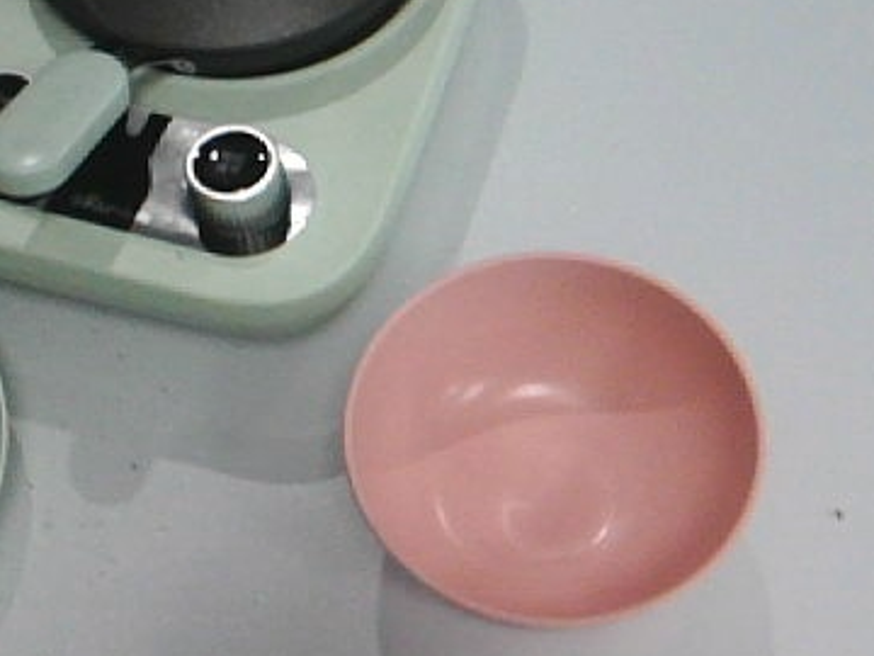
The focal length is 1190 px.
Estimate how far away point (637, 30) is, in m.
0.523
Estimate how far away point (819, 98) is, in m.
0.506
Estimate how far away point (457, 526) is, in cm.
41.5
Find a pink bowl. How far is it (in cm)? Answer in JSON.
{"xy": [552, 419], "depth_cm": 42.8}
